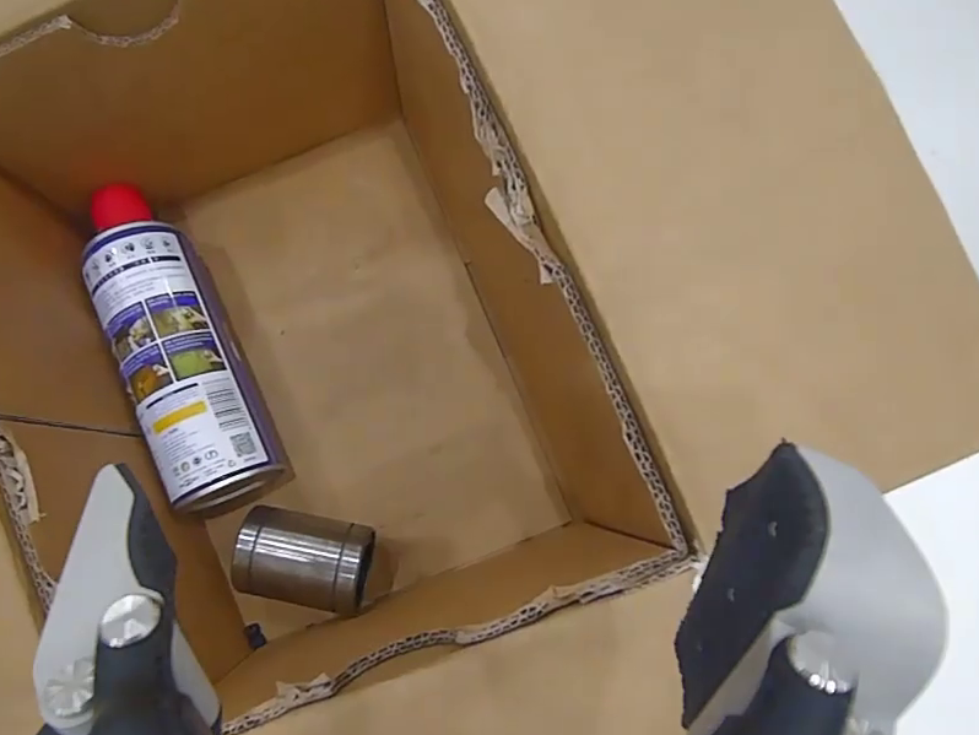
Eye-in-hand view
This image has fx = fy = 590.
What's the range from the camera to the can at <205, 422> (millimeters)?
306 millimeters or so.
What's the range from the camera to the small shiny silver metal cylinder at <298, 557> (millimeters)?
315 millimeters or so.
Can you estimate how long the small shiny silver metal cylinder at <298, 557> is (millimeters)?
Roughly 74 millimeters at its longest.
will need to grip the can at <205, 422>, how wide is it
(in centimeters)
About 6.2 centimeters across.
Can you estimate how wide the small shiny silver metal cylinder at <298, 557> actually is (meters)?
0.047 meters wide.
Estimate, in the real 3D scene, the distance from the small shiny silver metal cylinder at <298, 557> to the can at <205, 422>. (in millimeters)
87 millimeters or so.
